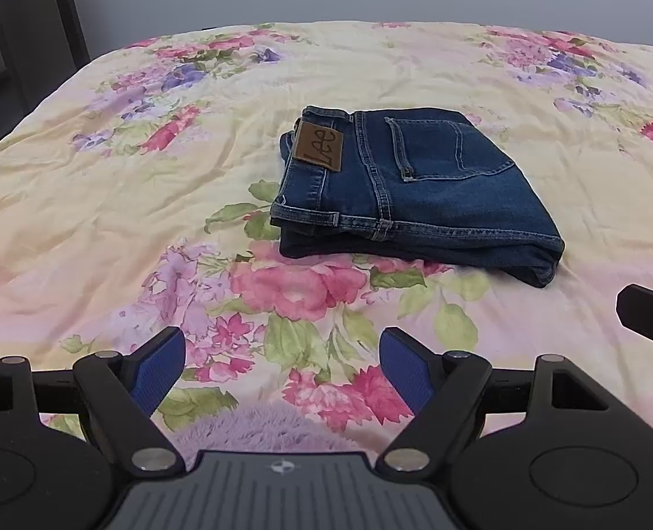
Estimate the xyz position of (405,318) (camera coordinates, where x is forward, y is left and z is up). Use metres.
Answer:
(0.338, -0.064, -0.043)

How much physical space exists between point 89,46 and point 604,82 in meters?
2.529

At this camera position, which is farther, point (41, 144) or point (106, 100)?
point (106, 100)

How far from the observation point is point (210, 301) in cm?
35.3

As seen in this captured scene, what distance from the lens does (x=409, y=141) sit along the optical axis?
472 millimetres

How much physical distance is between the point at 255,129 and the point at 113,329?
1.132 ft

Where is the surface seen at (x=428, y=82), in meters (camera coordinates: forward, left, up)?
(0.661, -0.177, 0.302)

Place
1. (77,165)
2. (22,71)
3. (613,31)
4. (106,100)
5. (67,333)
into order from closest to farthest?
(67,333) < (77,165) < (106,100) < (613,31) < (22,71)

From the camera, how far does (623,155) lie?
49.5 centimetres

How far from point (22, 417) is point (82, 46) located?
7.914 ft

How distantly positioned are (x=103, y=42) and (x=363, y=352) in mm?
2502

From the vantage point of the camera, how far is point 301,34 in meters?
0.902

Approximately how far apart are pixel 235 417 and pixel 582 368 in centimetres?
26.7

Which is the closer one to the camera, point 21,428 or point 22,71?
point 21,428

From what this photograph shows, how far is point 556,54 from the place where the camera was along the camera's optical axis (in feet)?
2.493

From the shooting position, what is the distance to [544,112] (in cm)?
57.1

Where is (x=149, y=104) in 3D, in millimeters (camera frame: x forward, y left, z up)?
(662, 305, 278)

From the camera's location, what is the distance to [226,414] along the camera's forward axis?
0.216 metres

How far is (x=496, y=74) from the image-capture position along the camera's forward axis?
2.236ft

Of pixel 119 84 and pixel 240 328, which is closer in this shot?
pixel 240 328

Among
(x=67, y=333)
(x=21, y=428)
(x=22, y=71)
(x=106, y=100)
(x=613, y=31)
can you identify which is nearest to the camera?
(x=21, y=428)

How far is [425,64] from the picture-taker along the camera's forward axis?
72.0 centimetres

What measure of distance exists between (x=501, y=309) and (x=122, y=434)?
328mm
